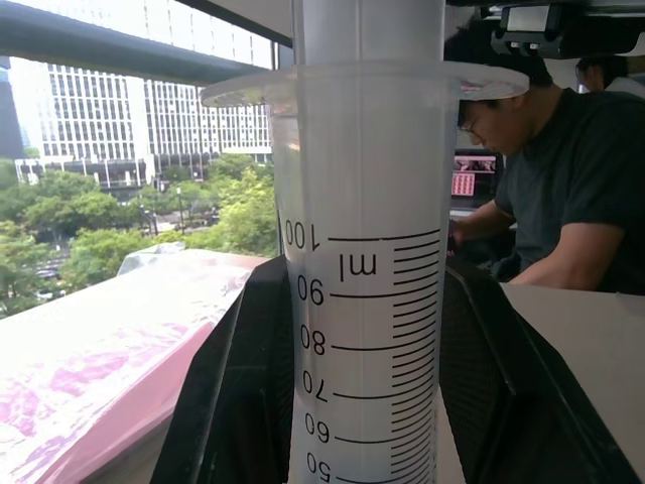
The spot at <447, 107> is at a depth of 7.1 cm.
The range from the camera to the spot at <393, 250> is 7.1 cm.
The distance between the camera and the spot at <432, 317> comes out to 7.8 cm.
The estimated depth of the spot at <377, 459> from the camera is 8.4 cm.
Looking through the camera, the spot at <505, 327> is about 6.8 cm away.
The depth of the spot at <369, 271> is 7.1 cm.
